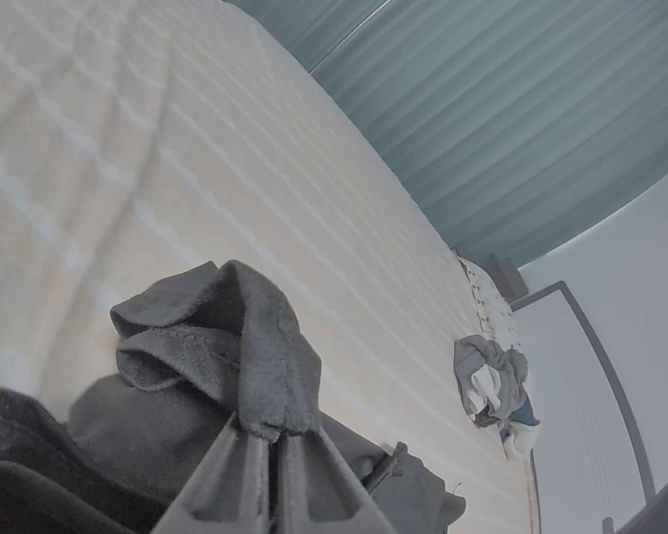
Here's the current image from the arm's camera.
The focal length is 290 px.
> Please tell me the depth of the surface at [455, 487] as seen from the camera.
Roughly 0.422 m
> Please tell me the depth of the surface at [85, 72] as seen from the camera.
Roughly 0.194 m
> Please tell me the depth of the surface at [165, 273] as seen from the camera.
Roughly 0.197 m
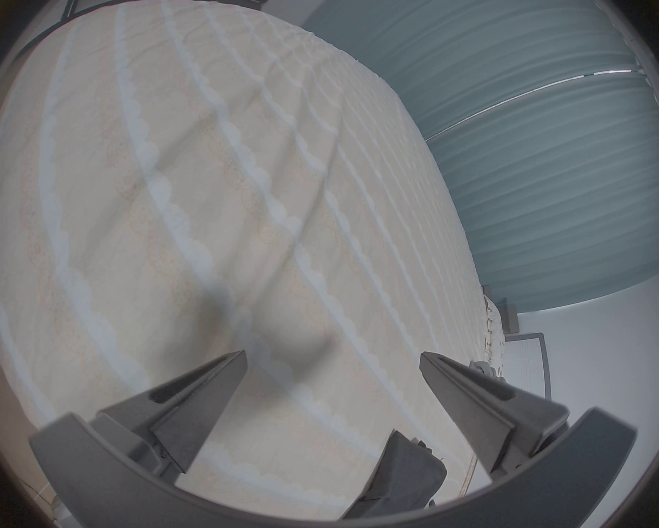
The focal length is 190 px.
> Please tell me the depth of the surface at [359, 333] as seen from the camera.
Roughly 0.193 m
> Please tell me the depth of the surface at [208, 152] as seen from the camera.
Roughly 0.121 m
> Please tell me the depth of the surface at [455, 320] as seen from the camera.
Roughly 0.466 m
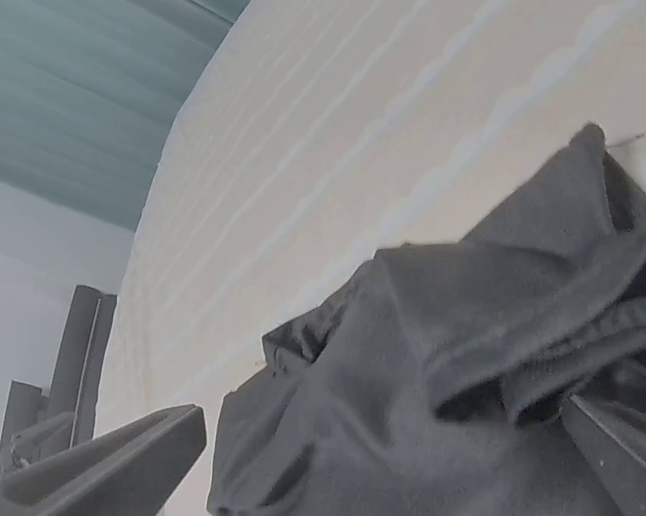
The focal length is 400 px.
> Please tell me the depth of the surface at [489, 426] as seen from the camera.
Roughly 0.115 m
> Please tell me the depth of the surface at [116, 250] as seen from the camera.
Roughly 2.452 m
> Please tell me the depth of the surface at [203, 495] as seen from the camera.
Roughly 0.320 m
